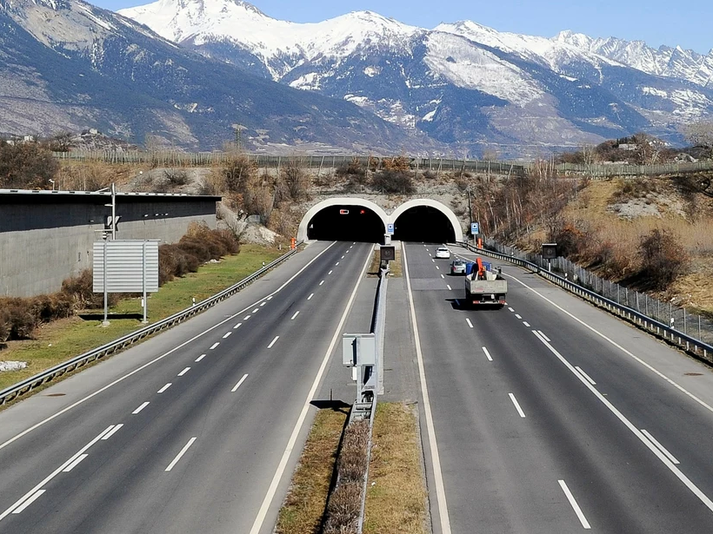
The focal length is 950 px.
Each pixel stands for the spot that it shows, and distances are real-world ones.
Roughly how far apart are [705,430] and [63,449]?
1843 cm

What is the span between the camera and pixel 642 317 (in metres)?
49.5

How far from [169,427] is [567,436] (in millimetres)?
11834

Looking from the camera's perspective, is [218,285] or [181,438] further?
[218,285]

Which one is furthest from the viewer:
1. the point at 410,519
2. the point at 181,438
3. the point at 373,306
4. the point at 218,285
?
the point at 218,285

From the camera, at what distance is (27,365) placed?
136 feet

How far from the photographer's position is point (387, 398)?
32.5 meters

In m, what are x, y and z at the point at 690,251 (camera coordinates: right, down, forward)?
(24.83, -1.16, 70.91)

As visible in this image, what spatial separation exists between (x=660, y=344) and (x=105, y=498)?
29715mm

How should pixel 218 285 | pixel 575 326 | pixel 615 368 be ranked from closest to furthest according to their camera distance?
pixel 615 368
pixel 575 326
pixel 218 285

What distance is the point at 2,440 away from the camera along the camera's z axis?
1096 inches

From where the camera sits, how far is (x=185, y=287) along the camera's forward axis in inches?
2875

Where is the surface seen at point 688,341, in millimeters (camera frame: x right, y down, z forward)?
(14627, 3299, 42088)

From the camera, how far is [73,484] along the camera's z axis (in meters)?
23.0

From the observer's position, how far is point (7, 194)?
5234 cm

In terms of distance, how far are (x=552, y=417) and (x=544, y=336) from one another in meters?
17.1

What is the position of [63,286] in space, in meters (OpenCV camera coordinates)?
(-19.22, 1.26, 61.94)

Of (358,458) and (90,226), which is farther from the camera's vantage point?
(90,226)

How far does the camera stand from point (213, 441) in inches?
1065

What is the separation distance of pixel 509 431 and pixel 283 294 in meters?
41.5

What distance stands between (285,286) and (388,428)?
151 ft

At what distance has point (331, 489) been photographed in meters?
22.4

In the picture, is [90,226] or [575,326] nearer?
[575,326]
